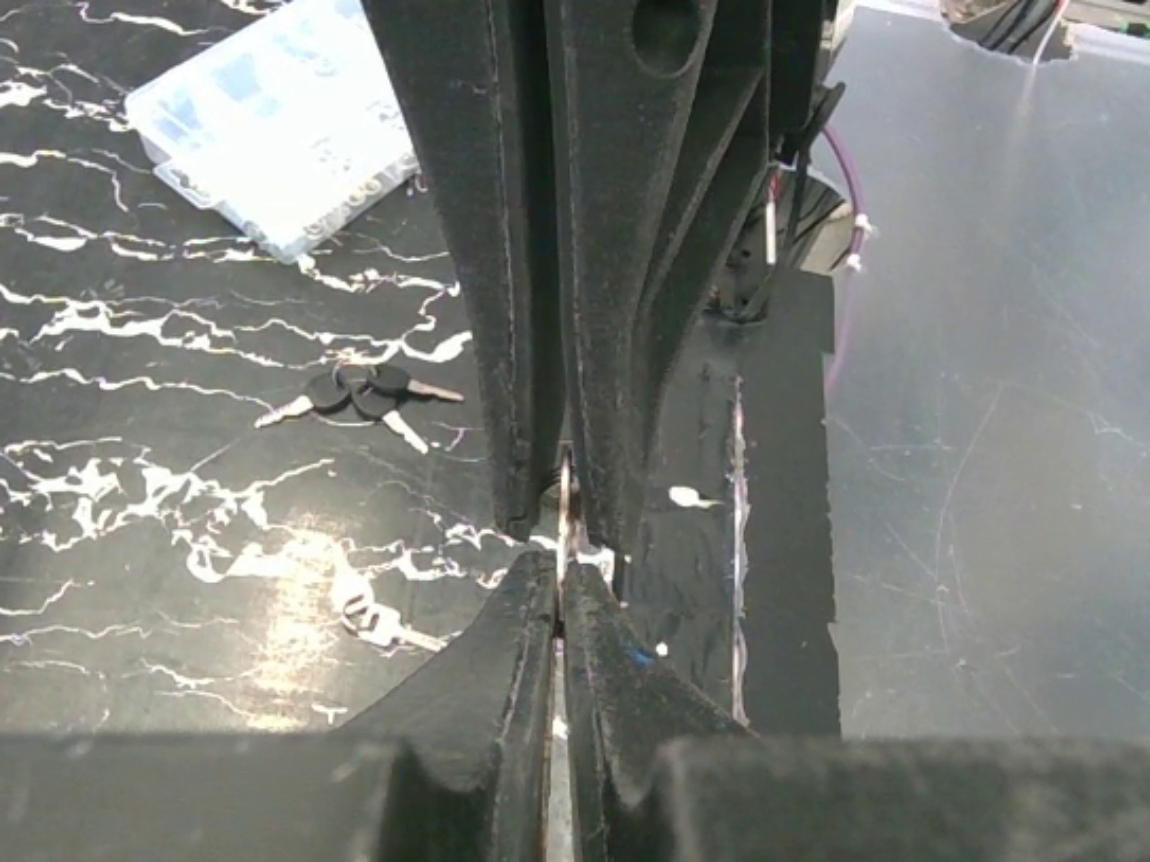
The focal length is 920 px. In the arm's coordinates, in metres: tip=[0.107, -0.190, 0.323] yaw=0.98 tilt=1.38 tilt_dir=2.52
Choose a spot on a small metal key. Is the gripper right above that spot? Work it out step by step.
Small metal key: at (327, 397)
Where the gripper would land: (443, 831)
Gap right in the picture ≈ -0.079 m
Gap up in the picture ≈ 0.222 m
Picture right, in the arm's axes = (cos(yaw), sin(yaw)) = (cos(0.98), sin(0.98)) = (0.557, 0.830)
Picture up, in the arm's axes = (-sin(yaw), cos(yaw)) = (-0.830, 0.557)
Move = gap right * picture right + gap up * picture up = -0.079 * (0.557, 0.830) + 0.222 * (-0.830, 0.557) = (-0.228, 0.058) m
Target = tip + move = (0.107, -0.190) + (-0.228, 0.058) = (-0.121, -0.132) m
Length of the move = sqrt((-0.228)^2 + 0.058^2) = 0.235 m
Lined up (within 0.02 m)? 0.235 >= 0.02, so no
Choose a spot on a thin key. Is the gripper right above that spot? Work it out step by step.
Thin key: at (390, 380)
Where the gripper would land: (443, 831)
Gap right in the picture ≈ -0.046 m
Gap up in the picture ≈ 0.235 m
Picture right, in the arm's axes = (cos(yaw), sin(yaw)) = (cos(0.98), sin(0.98)) = (0.557, 0.830)
Picture up, in the arm's axes = (-sin(yaw), cos(yaw)) = (-0.830, 0.557)
Move = gap right * picture right + gap up * picture up = -0.046 * (0.557, 0.830) + 0.235 * (-0.830, 0.557) = (-0.221, 0.093) m
Target = tip + move = (0.107, -0.190) + (-0.221, 0.093) = (-0.114, -0.097) m
Length of the move = sqrt((-0.221)^2 + 0.093^2) = 0.240 m
Lined up (within 0.02 m)? 0.240 >= 0.02, so no
